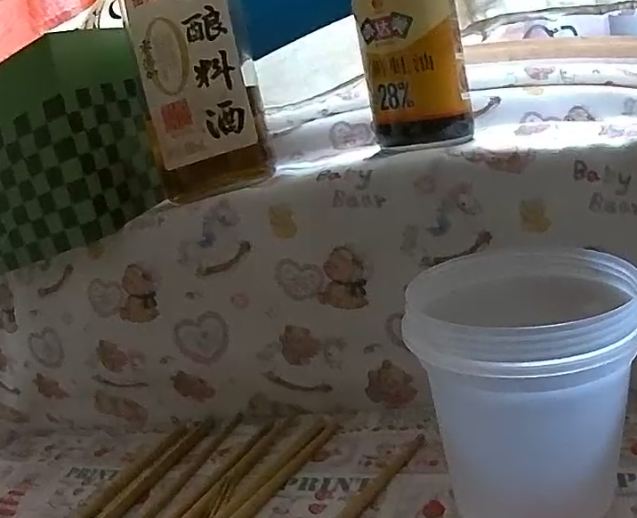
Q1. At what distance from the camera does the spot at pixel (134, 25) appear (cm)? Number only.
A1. 29.6

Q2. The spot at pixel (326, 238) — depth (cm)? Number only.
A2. 29.7

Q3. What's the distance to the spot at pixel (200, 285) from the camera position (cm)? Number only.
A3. 32.6

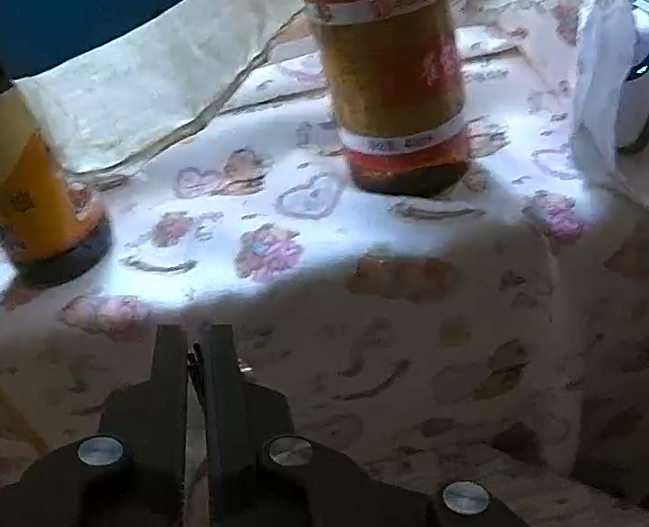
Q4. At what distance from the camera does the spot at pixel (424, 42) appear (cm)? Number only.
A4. 21.0

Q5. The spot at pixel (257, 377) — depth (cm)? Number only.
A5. 24.9

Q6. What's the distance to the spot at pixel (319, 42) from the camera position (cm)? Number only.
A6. 22.1

